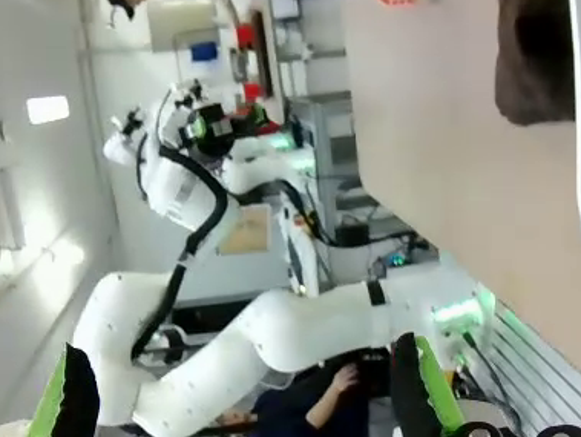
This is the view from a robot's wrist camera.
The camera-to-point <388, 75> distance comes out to 32.5 inches.
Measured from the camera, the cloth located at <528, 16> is 15.1 inches away.
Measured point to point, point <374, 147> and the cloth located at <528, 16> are 22.9 inches apart.
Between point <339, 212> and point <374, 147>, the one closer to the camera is point <374, 147>.
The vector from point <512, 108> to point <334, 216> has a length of 77.4 inches.
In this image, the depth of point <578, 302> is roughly 16.2 inches.
